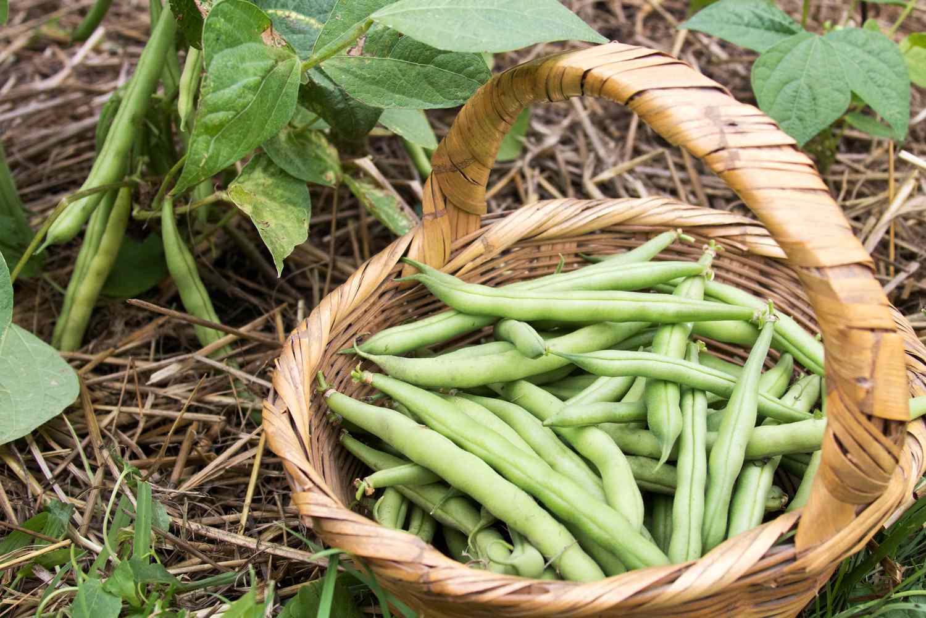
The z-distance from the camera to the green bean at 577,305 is 47.5 cm.
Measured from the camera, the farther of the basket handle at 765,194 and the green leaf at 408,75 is the green leaf.
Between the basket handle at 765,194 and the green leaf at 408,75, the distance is 17.0 cm.
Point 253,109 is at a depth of 44.9 cm.
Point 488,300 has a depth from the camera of 48.2 cm.
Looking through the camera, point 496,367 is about 46.9 cm away.
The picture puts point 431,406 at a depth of 45.1 cm.
